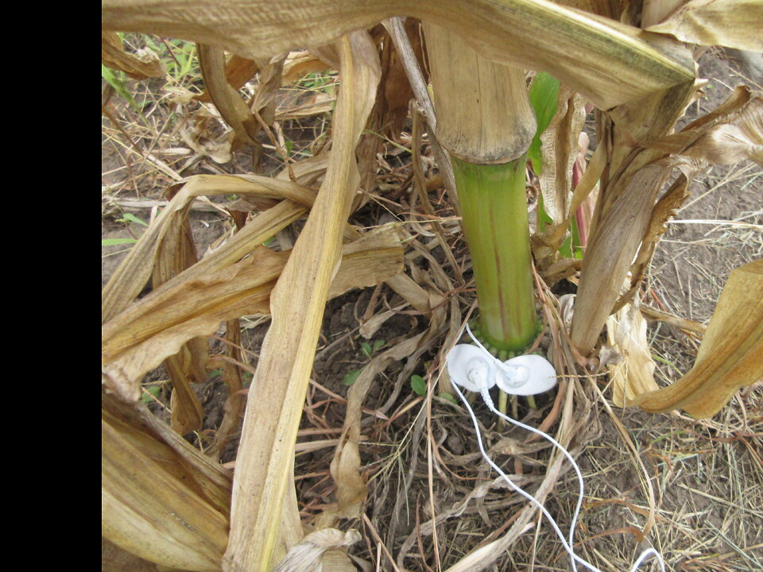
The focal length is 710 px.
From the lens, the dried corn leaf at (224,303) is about 25.3 cm away.
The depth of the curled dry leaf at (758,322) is 27.5 cm.
